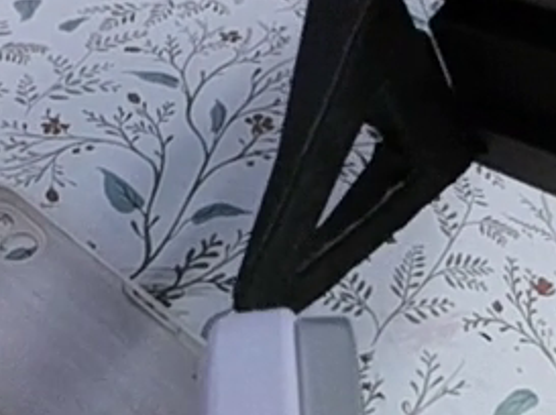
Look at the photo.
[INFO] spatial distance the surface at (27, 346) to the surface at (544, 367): 8.3 in
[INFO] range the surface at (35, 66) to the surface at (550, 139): 11.7 in
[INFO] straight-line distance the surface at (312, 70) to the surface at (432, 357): 6.2 in
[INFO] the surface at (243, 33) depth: 17.0 in
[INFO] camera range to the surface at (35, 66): 14.6 in
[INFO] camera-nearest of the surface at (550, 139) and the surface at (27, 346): the surface at (550, 139)
